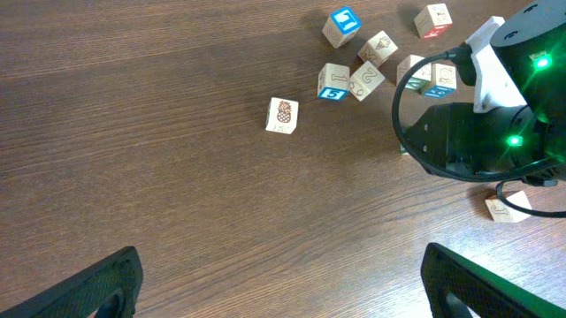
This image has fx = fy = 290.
Right now, the red-faced cube @ (433, 20) is 40.8cm from the gripper tips.
The pineapple-printed cube @ (281, 116) lies roughly 23.0cm from the fingertips.
